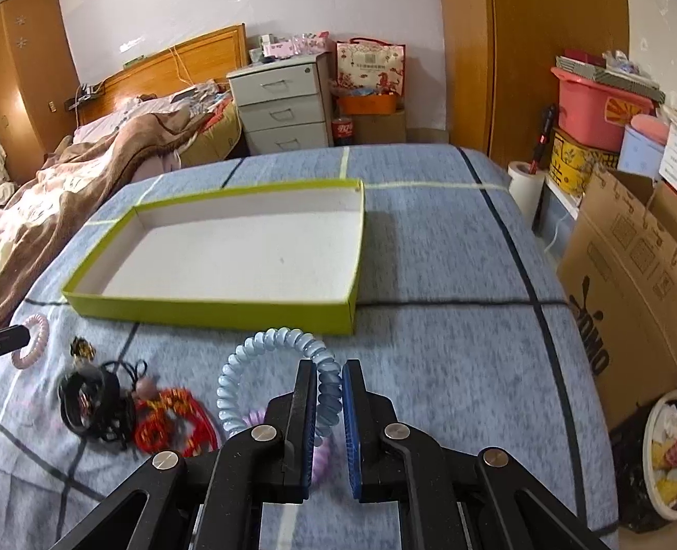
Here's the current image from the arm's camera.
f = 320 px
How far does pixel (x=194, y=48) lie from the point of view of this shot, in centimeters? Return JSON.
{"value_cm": 132.3}
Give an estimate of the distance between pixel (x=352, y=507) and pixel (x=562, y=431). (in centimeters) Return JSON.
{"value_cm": 12.2}
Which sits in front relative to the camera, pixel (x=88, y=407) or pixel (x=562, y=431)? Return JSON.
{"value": "pixel (x=562, y=431)"}
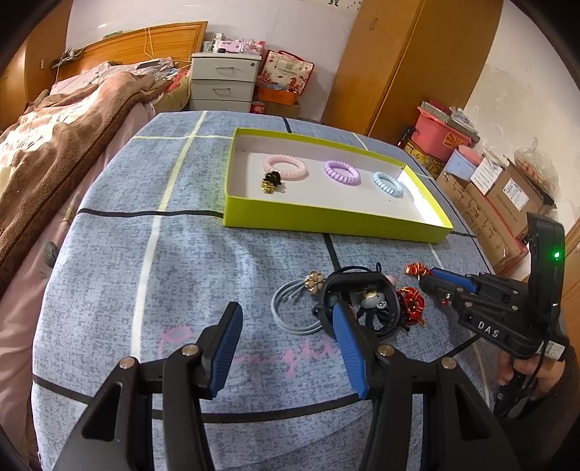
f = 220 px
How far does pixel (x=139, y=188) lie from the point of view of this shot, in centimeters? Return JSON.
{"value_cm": 18.9}
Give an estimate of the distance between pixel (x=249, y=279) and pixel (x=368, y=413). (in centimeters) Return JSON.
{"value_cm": 12.9}
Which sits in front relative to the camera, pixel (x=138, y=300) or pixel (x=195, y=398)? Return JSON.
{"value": "pixel (x=195, y=398)"}
